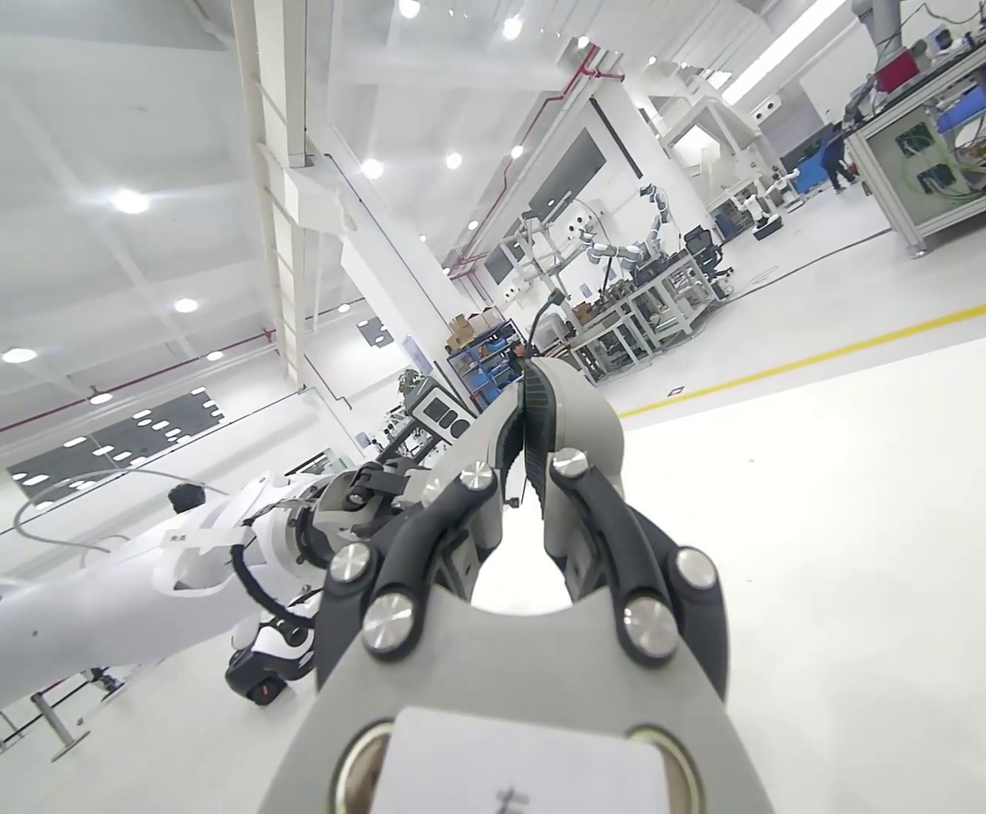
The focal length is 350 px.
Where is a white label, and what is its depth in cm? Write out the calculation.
Location: (447, 761)
Edge pixels: (384, 760), (662, 760)
Span in pixels = 662 - 384 = 278 px
Real span: about 3.8 cm
Distance from the camera = focal length * real span / span in pixels = 350 * 3.8 / 278 = 4.8 cm
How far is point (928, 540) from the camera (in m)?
0.252
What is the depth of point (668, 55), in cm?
576.3
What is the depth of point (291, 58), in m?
3.569
